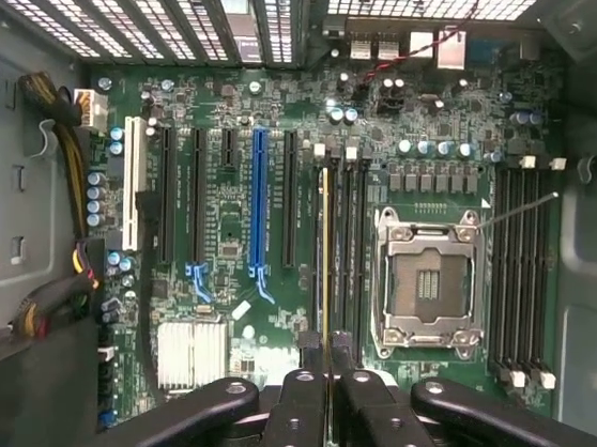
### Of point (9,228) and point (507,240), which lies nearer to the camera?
Point (9,228).

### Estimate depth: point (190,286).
Approximately 11 in.

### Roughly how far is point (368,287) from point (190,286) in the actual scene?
Approximately 5 in.

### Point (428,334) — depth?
Approximately 11 in.

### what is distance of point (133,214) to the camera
Approximately 11 in.

